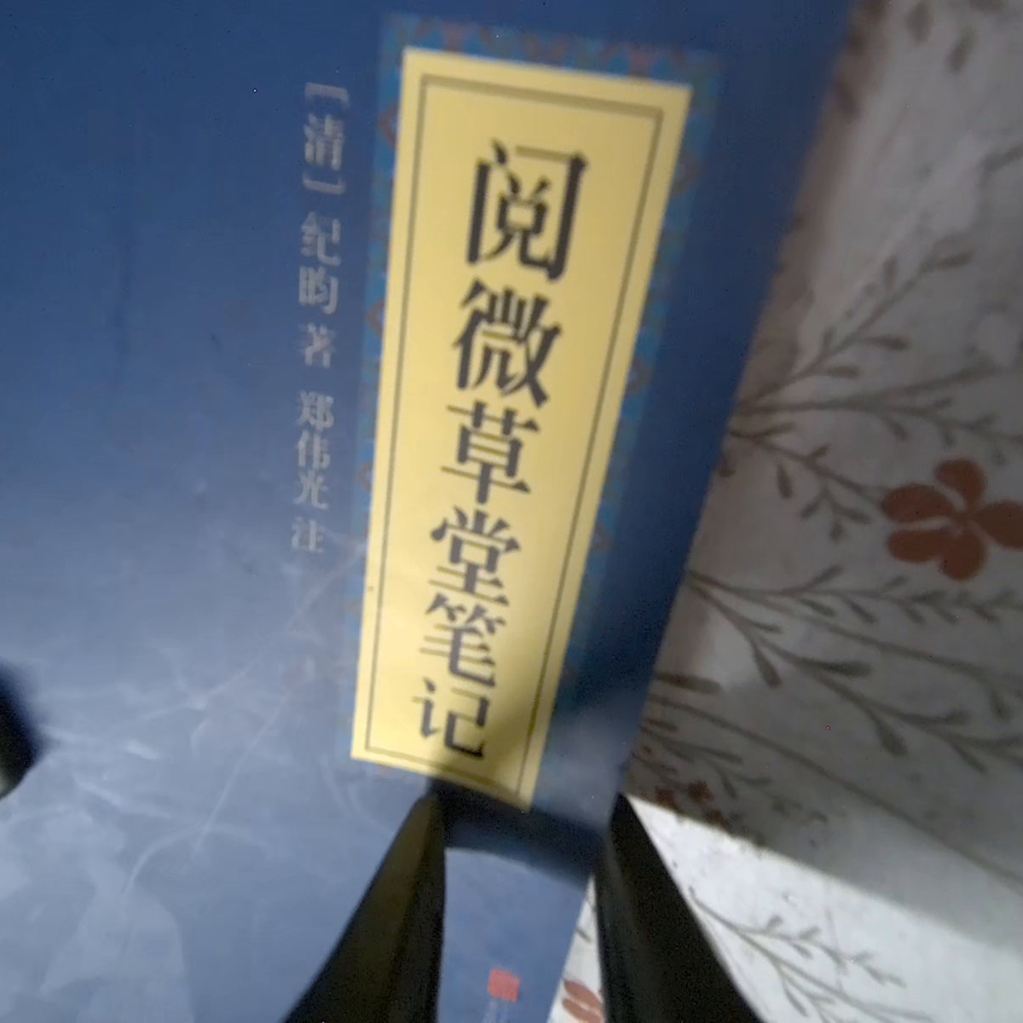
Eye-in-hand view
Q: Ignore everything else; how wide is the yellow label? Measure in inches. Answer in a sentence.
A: It measures about 1.1 inches.
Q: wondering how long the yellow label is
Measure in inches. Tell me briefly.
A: Roughly 3.4 inches.
